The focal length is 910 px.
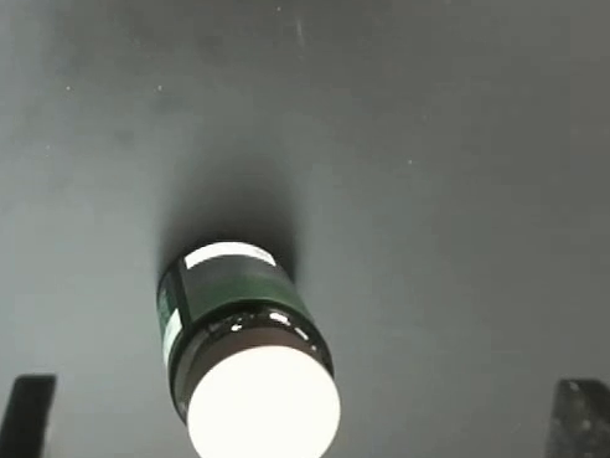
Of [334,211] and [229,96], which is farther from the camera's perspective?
[334,211]

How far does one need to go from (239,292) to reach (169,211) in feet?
0.256

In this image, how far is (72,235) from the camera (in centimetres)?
40.5

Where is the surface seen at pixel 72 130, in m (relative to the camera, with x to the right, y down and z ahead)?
(-0.101, -0.043, 0.391)

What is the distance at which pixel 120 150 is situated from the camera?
399 millimetres

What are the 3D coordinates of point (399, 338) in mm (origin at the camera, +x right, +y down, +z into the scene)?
(45, 54, 457)

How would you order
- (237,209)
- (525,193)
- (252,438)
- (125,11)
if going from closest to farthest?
(252,438) < (125,11) < (237,209) < (525,193)

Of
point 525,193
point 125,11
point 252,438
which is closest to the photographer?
point 252,438

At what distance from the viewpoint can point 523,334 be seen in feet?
1.544

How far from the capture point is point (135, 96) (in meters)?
0.393

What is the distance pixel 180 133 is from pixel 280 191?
5.4 cm

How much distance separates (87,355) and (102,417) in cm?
3.5

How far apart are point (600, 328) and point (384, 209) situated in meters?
0.130

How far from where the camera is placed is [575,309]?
1.549 ft

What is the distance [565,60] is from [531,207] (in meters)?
0.067

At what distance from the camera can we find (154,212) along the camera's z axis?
1.347 ft

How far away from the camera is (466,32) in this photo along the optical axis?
0.418m

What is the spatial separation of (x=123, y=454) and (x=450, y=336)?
0.172 metres

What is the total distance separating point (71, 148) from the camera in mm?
393

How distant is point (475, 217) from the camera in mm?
445

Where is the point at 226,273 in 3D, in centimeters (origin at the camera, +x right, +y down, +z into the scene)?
(-3.3, 1.8, 37.5)

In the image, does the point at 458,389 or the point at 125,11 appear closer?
the point at 125,11
